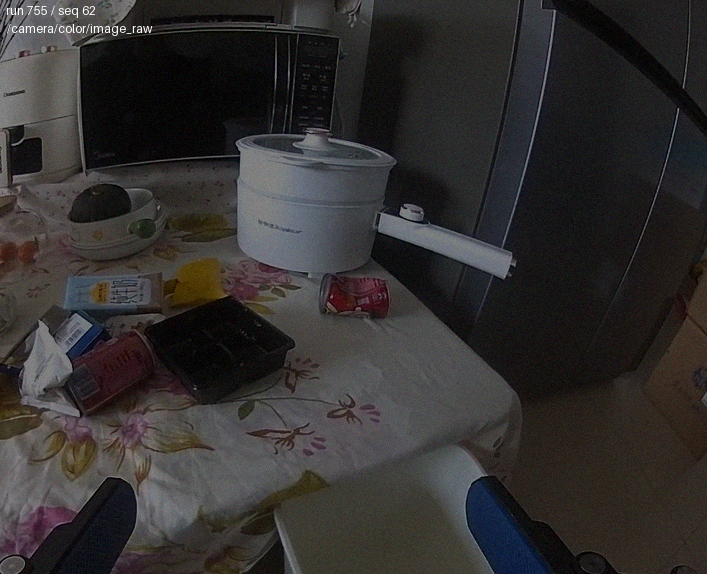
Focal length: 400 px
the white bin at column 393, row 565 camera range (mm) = 424
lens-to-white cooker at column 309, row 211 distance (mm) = 516
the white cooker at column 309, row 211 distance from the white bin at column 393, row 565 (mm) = 481
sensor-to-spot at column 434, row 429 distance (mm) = 354
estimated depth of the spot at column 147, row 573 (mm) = 253
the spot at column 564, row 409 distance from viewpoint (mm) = 874
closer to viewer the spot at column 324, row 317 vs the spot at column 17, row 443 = spot at column 17, row 443
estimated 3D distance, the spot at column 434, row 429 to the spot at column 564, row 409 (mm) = 715
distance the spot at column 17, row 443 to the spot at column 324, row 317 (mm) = 374
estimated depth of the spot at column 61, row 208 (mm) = 602
